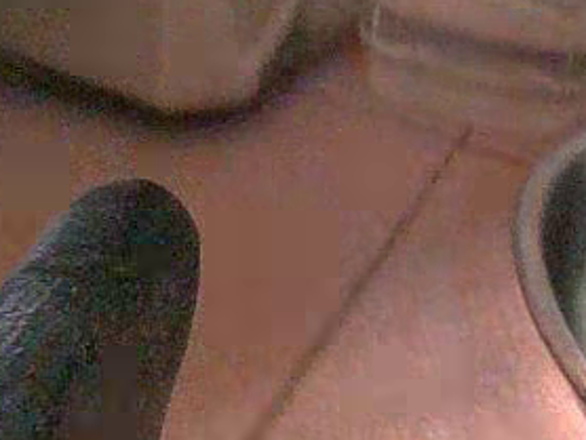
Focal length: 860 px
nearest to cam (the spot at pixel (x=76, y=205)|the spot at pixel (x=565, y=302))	spot at pixel (x=76, y=205)
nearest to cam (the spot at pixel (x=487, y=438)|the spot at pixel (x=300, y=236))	spot at pixel (x=487, y=438)
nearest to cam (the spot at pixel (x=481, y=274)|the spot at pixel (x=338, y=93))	spot at pixel (x=481, y=274)
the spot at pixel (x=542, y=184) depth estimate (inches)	7.1
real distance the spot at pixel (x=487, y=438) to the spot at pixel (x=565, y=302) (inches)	1.4
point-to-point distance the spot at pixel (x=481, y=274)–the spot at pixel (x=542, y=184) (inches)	1.1
